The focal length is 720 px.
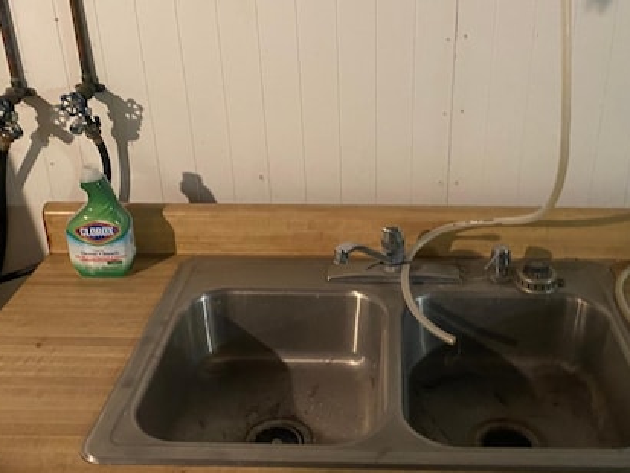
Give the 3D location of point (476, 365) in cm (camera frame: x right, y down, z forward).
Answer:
(27, 21, 117)

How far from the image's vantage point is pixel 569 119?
1057mm

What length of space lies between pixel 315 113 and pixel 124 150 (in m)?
0.33

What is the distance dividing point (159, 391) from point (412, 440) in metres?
0.37

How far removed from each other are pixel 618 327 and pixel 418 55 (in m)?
0.51

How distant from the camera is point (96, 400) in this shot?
3.05 feet

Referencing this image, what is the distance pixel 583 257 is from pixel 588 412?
0.26 m

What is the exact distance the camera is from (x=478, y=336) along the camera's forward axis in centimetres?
115

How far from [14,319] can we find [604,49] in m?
0.99

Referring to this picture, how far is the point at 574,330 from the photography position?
1107 mm

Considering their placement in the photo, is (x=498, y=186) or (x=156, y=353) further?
(x=498, y=186)

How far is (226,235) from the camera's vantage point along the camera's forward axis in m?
1.23

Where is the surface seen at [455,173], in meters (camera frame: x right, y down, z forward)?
(0.24, -0.11, 1.21)

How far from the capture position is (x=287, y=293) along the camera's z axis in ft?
3.75

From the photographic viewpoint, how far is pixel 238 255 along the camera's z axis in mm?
1236

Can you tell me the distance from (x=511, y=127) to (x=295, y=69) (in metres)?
0.37

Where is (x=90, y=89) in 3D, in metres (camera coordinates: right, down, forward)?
(-0.36, -0.24, 1.17)

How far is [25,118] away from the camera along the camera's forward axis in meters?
1.23

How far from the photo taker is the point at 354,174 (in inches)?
48.6
